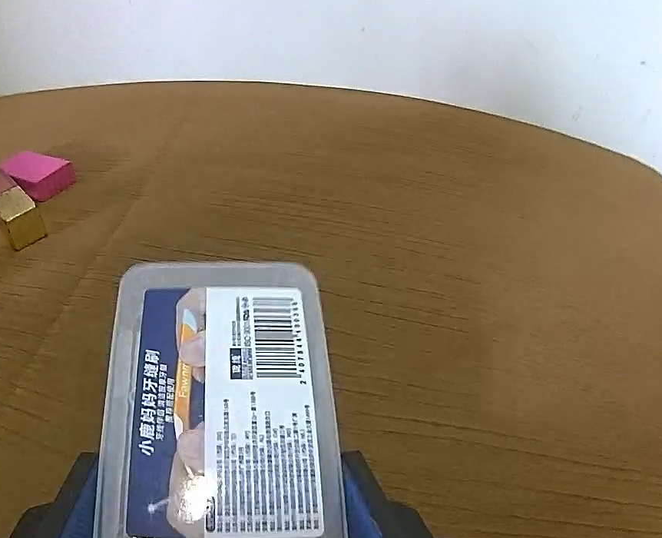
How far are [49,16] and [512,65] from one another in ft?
1.57

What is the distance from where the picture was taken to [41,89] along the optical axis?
0.47 m

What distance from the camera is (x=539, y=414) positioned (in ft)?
0.53

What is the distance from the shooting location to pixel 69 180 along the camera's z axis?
0.862 feet

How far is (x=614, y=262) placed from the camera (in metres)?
0.24

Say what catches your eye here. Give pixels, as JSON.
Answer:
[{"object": "clear plastic box", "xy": [223, 420]}]

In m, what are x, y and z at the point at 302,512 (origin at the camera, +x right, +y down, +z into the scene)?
(-0.004, 0.052, 0.093)

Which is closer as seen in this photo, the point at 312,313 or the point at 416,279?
the point at 312,313

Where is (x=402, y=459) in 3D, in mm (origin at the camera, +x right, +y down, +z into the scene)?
(25, 59, 142)

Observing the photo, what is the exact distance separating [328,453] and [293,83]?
0.41 metres

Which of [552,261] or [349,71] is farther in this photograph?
[349,71]

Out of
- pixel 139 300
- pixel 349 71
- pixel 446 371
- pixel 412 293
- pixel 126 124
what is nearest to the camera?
pixel 139 300

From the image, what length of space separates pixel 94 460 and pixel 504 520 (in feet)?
0.40

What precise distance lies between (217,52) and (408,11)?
0.19 meters

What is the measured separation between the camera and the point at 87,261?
0.21 m

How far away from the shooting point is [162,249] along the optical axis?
21.5 cm

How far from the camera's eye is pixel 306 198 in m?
0.26

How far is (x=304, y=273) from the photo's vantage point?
0.438 ft
